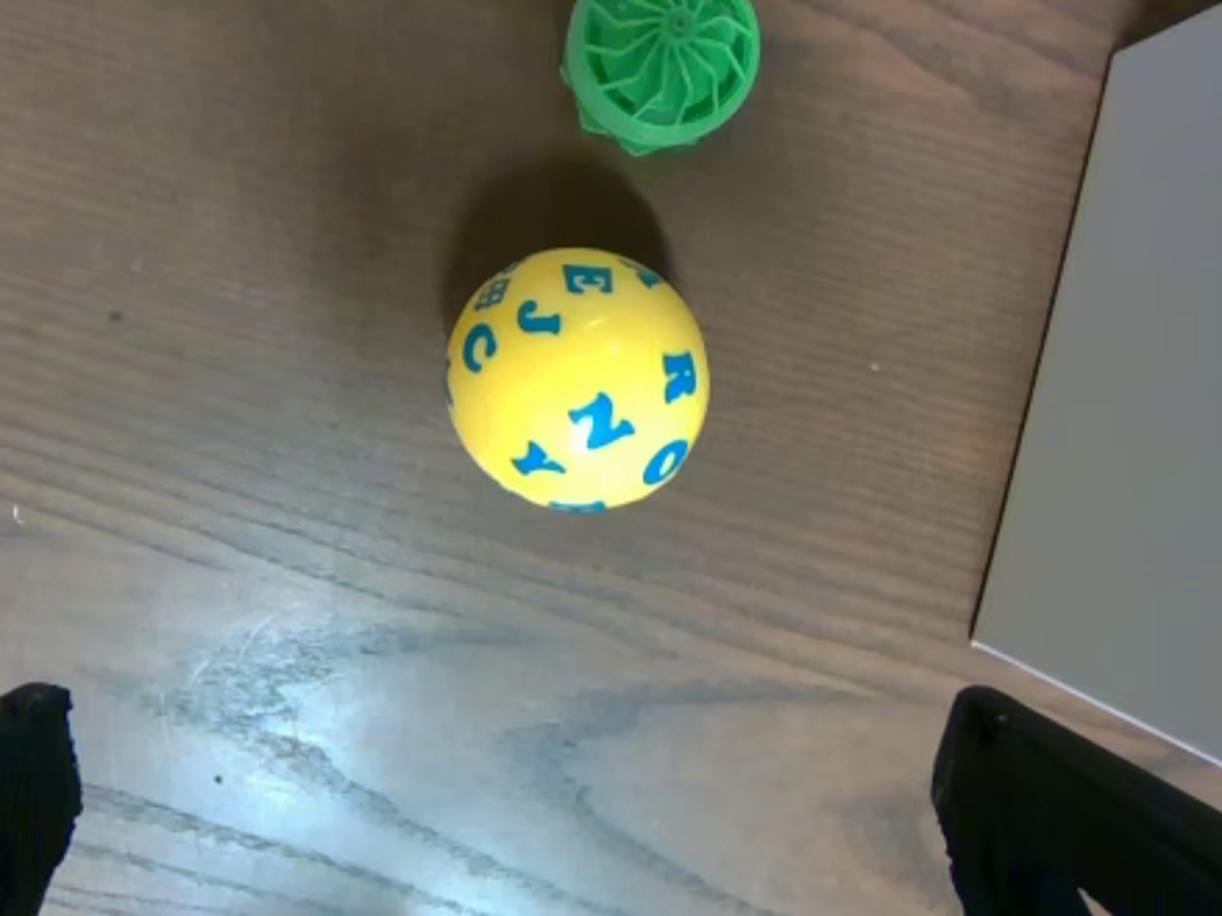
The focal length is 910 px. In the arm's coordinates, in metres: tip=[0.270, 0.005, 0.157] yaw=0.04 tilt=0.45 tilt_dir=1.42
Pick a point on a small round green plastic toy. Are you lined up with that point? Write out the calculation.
Small round green plastic toy: pixel (663, 29)
Spot straight below the gripper: (437, 523)
Gap right in the image ≈ 0.057 m
Gap up in the image ≈ 0.134 m
Image right, in the arm's axes = (cos(yaw), sin(yaw)) = (cos(0.04), sin(0.04)) = (0.999, 0.040)
Image up, in the arm's axes = (-sin(yaw), cos(yaw)) = (-0.040, 0.999)
Move = gap right · image right + gap up · image up = 0.057 · (0.999, 0.040) + 0.134 · (-0.040, 0.999) = (0.052, 0.136) m
New position = tip + move = (0.270, 0.005) + (0.052, 0.136) = (0.322, 0.141) m
Length of the move = √(0.052² + 0.136²) = 0.146 m
Lined up (within 0.02 m)? 0.146 ≥ 0.02, so no
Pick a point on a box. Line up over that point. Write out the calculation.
Box: pixel (1184, 569)
Spot straight below the gripper: (437, 523)
Gap right in the image ≈ 0.168 m
Gap up in the image ≈ -0.002 m
Image right, in the arm's axes = (cos(yaw), sin(yaw)) = (cos(0.04), sin(0.04)) = (0.999, 0.040)
Image up, in the arm's axes = (-sin(yaw), cos(yaw)) = (-0.040, 0.999)
Move = gap right · image right + gap up · image up = 0.168 · (0.999, 0.040) + (-0.002) · (-0.040, 0.999) = (0.168, 0.005) m
New position = tip + move = (0.270, 0.005) + (0.168, 0.005) = (0.438, 0.010) m
Length of the move = √(0.168² + 0.005²) = 0.168 m
Already lined up (within 0.02 m)? 0.168 ≥ 0.02, so no
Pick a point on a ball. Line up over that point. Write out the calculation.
Ball: pixel (577, 374)
Spot straight below the gripper: (437, 523)
Gap right in the image ≈ 0.029 m
Gap up in the image ≈ 0.042 m
Image right, in the arm's axes = (cos(yaw), sin(yaw)) = (cos(0.04), sin(0.04)) = (0.999, 0.040)
Image up, in the arm's axes = (-sin(yaw), cos(yaw)) = (-0.040, 0.999)
Move = gap right · image right + gap up · image up = 0.029 · (0.999, 0.040) + 0.042 · (-0.040, 0.999) = (0.027, 0.043) m
New position = tip + move = (0.270, 0.005) + (0.027, 0.043) = (0.297, 0.048) m
Length of the move = √(0.027² + 0.043²) = 0.051 m
Already lined up (within 0.02 m)? 0.051 ≥ 0.02, so no
